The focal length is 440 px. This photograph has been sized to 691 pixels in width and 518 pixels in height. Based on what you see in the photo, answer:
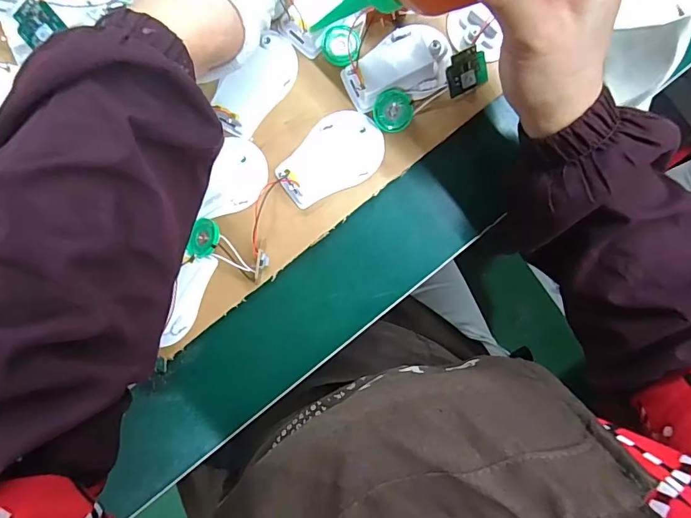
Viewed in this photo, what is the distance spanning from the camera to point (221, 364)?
330 millimetres

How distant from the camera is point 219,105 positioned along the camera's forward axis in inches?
12.29

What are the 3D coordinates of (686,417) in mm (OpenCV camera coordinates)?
(200, 93, 252)

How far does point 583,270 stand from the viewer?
28.3cm

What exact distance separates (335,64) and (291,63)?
1.29 inches

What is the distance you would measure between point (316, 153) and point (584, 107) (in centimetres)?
17.0

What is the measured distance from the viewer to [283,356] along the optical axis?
331 mm

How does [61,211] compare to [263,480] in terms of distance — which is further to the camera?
[263,480]

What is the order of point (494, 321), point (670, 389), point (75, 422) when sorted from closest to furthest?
point (75, 422) → point (670, 389) → point (494, 321)

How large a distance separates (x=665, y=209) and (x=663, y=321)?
6.9 centimetres

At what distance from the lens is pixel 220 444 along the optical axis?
0.334 meters

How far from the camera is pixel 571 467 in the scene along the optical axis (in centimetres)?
20.1

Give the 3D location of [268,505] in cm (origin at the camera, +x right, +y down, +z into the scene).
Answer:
(-3.7, 11.8, 20.9)

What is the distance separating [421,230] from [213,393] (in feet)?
0.660

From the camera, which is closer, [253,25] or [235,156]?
[253,25]

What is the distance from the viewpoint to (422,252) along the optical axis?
332 millimetres

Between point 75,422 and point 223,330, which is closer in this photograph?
point 75,422

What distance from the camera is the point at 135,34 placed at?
19.4 centimetres

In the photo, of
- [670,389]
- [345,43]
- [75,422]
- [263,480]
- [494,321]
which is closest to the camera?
[75,422]

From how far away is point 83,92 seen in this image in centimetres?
18.7

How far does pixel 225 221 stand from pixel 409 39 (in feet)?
0.618

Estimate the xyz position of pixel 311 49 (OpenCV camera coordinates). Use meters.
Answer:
(-0.025, -0.155, 0.322)

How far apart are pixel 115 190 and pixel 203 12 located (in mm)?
96
